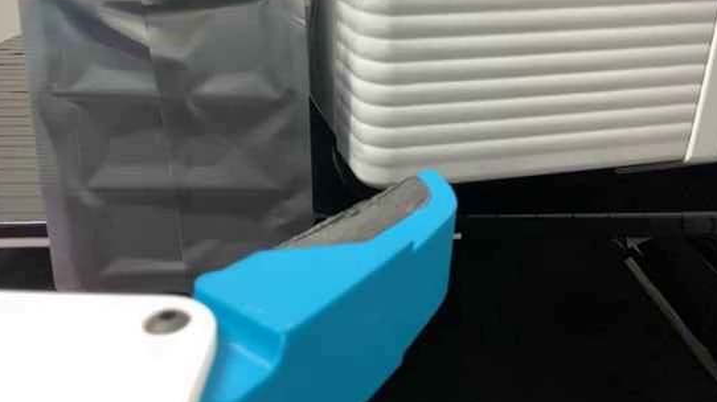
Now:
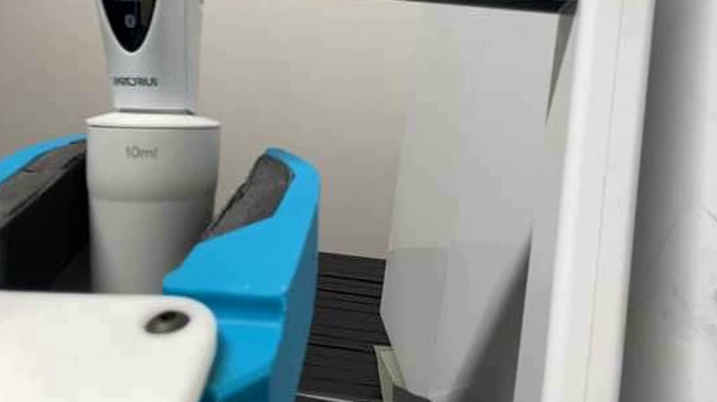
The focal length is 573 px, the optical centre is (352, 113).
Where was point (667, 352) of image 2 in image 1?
out of view
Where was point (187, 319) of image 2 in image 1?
on the gripper
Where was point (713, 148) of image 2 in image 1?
out of view
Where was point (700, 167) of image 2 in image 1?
out of view
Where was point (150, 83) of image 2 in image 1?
out of view
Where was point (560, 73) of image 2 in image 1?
out of view
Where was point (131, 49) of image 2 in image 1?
out of view
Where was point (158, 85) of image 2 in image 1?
out of view
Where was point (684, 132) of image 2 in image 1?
out of view
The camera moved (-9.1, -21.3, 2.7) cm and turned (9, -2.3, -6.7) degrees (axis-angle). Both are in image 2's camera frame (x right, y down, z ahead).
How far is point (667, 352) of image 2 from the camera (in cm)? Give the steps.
In image 1: out of view, so can't triangulate
Estimated depth ≈ 18.6 cm
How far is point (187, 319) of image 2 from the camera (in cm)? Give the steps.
In image 1: it moves with the camera, so can't triangulate
Estimated depth ≈ 6.6 cm
